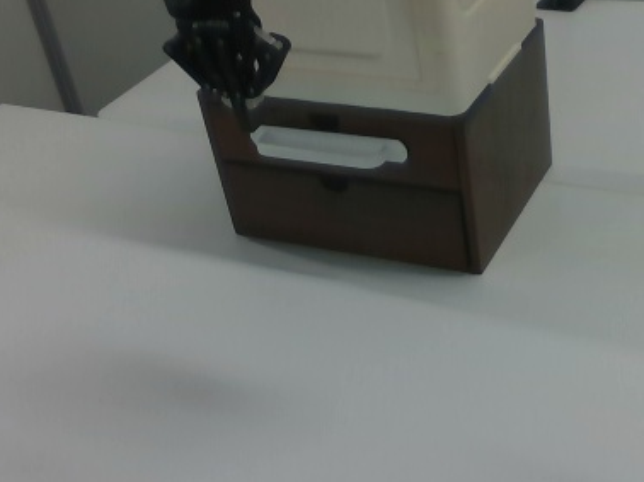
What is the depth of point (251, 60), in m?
0.937
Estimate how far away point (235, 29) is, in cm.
89.6
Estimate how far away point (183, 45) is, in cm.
94.6
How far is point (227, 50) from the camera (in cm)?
90.3
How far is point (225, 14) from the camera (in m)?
0.877
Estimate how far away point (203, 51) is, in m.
0.920
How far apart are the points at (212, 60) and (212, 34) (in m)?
0.024
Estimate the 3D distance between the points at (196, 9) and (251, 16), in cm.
5.0
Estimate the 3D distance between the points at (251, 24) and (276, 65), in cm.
4.3
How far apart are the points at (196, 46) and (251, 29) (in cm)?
5.9
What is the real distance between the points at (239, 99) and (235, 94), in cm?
0.8
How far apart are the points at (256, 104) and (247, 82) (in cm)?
2.5
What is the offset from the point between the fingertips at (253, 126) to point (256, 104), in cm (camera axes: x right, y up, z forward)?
0.7, 1.9, -2.2
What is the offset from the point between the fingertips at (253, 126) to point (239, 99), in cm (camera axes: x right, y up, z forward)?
-0.8, 2.3, -2.8
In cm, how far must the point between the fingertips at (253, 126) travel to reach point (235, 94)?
4.5
